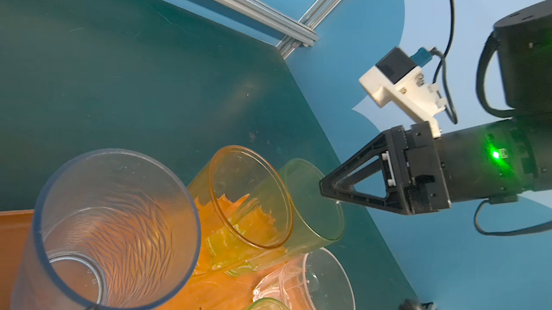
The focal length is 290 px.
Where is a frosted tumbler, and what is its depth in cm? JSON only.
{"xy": [136, 229], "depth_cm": 20.6}
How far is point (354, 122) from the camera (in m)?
0.747
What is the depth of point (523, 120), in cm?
21.0
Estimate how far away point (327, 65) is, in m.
0.792
